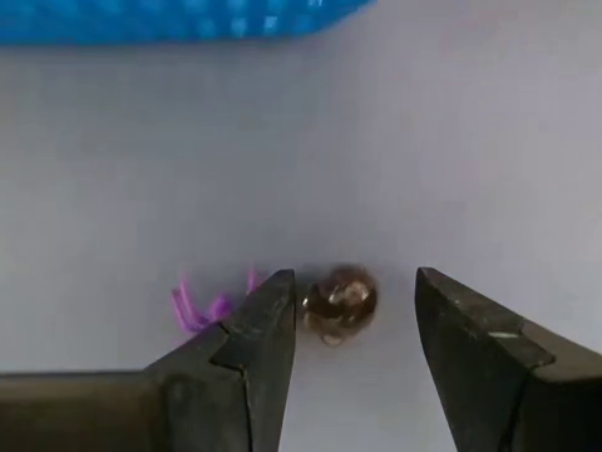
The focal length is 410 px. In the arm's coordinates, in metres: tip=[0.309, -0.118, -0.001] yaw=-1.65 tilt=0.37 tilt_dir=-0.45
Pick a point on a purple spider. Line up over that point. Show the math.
Purple spider: at (217, 305)
Where the gripper would land: (354, 295)
Gap right in the picture ≈ -0.036 m
Gap up in the picture ≈ -0.002 m
Picture right, in the arm's axes = (cos(yaw), sin(yaw)) = (cos(-1.65), sin(-1.65)) = (-0.079, -0.997)
Picture up, in the arm's axes = (-sin(yaw), cos(yaw)) = (0.997, -0.079)
Move = gap right × picture right + gap up × picture up = -0.036 × (-0.079, -0.997) + (-0.002) × (0.997, -0.079) = (0.001, 0.036) m
New position = tip + move = (0.309, -0.118) + (0.001, 0.036) = (0.310, -0.082) m
Distance to move = √(0.001² + 0.036²) = 0.036 m
Lined up already (within 0.02 m)? 0.036 ≥ 0.02, so no
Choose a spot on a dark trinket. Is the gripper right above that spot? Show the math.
Dark trinket: at (340, 301)
Where the gripper would land: (354, 295)
Gap right in the picture ≈ -0.005 m
Gap up in the picture ≈ 0.000 m
Picture right, in the arm's axes = (cos(yaw), sin(yaw)) = (cos(-1.65), sin(-1.65)) = (-0.079, -0.997)
Picture up, in the arm's axes = (-sin(yaw), cos(yaw)) = (0.997, -0.079)
Move = gap right × picture right + gap up × picture up = -0.005 × (-0.079, -0.997) + 0.000 × (0.997, -0.079) = (0.000, 0.005) m
New position = tip + move = (0.309, -0.118) + (0.000, 0.005) = (0.309, -0.113) m
Distance to move = √(0.000² + 0.005²) = 0.005 m
Lined up (within 0.02 m)? 0.005 < 0.02, so yes
